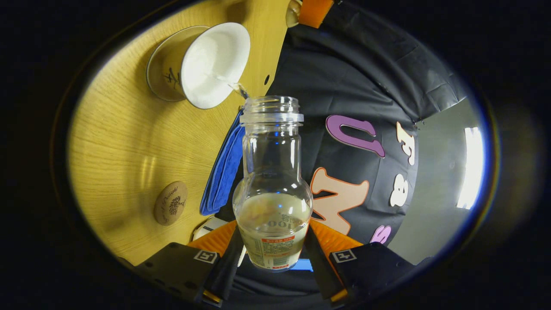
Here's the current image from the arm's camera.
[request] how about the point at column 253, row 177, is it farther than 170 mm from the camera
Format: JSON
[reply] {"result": false}
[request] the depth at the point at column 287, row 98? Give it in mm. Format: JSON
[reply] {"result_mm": 75}
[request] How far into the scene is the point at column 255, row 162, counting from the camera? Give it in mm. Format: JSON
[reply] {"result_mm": 85}
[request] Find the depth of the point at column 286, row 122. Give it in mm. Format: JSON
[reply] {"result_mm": 78}
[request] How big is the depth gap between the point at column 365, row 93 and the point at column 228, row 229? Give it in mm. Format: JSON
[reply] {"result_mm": 570}
